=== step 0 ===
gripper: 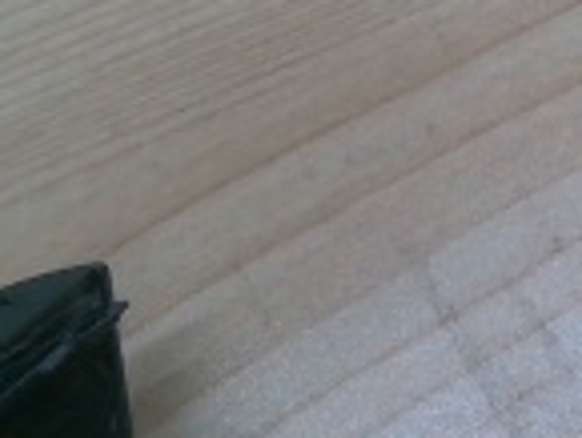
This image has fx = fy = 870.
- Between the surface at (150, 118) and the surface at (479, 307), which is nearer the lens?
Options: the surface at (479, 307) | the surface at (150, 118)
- the surface at (479, 307)
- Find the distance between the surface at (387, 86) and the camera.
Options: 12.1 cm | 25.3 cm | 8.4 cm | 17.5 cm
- 12.1 cm
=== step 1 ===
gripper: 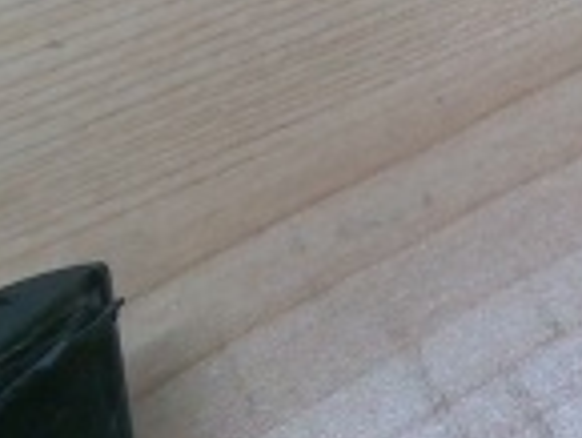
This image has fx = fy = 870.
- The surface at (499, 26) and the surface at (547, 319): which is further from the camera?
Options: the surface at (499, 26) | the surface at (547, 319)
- the surface at (499, 26)
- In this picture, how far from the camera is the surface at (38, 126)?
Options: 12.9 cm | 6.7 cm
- 12.9 cm
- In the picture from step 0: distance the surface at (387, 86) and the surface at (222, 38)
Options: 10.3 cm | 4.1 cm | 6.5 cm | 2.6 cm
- 2.6 cm
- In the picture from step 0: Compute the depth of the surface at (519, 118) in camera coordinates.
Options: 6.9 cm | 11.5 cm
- 11.5 cm
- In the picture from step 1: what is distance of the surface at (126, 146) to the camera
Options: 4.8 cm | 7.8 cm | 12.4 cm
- 12.4 cm
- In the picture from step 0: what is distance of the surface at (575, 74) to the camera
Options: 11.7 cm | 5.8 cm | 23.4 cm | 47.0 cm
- 11.7 cm
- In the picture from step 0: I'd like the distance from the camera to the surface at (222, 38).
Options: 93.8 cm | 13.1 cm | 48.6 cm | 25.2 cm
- 13.1 cm
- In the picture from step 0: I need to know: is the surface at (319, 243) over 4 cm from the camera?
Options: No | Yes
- Yes
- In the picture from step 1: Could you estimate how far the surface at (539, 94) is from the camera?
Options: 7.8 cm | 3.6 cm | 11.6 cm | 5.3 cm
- 11.6 cm
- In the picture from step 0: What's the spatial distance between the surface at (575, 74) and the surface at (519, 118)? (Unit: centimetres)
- 1.1 cm
